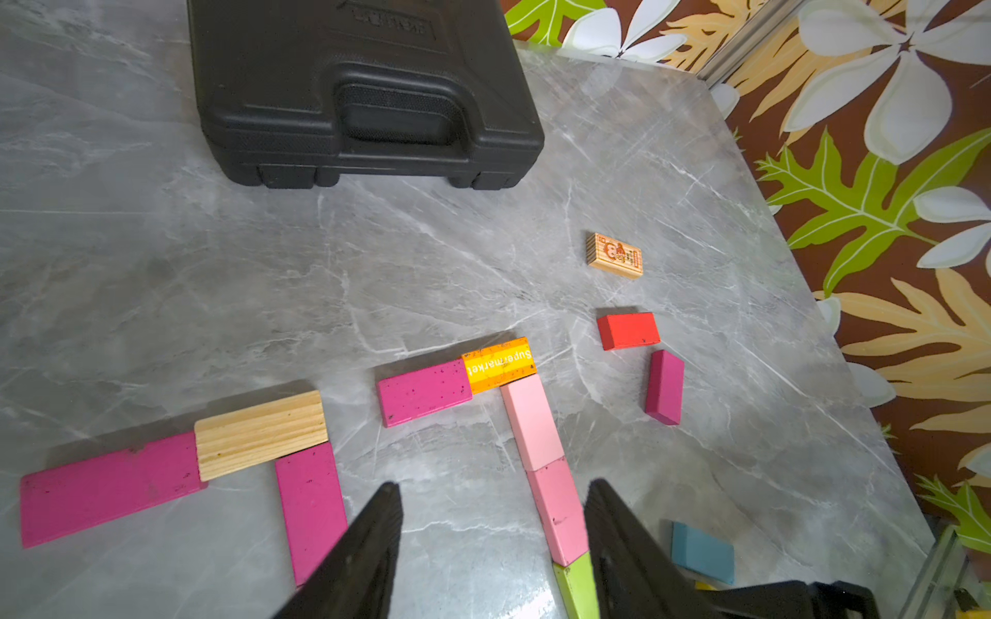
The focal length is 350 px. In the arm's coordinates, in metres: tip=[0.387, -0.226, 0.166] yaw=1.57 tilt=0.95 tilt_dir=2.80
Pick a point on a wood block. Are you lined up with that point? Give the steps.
Wood block: at (261, 434)
Spot straight below the gripper: (394, 480)
Gap right in the image ≈ -0.076 m
Gap up in the image ≈ 0.023 m
Image right, in the arm's axes = (cos(yaw), sin(yaw)) = (cos(1.57), sin(1.57)) = (0.001, 1.000)
Image up, in the arm's axes = (-sin(yaw), cos(yaw)) = (-1.000, 0.001)
Move = gap right × image right + gap up × image up = -0.076 × (0.001, 1.000) + 0.023 × (-1.000, 0.001) = (-0.023, -0.076) m
Goal = tip + move = (0.387, -0.226) + (-0.023, -0.076) = (0.364, -0.302) m
Distance to move = √((-0.023)² + (-0.076)²) = 0.079 m
Lined up (within 0.02 m)? 0.079 ≥ 0.02, so no
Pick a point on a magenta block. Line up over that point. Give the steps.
Magenta block: at (107, 490)
Spot straight below the gripper: (394, 480)
Gap right in the image ≈ -0.132 m
Gap up in the image ≈ -0.001 m
Image right, in the arm's axes = (cos(yaw), sin(yaw)) = (cos(1.57), sin(1.57)) = (0.001, 1.000)
Image up, in the arm's axes = (-sin(yaw), cos(yaw)) = (-1.000, 0.001)
Move = gap right × image right + gap up × image up = -0.132 × (0.001, 1.000) + (-0.001) × (-1.000, 0.001) = (0.001, -0.132) m
Goal = tip + move = (0.387, -0.226) + (0.001, -0.132) = (0.388, -0.358) m
Distance to move = √(0.001² + (-0.132)²) = 0.132 m
Already lined up (within 0.02 m)? 0.132 ≥ 0.02, so no
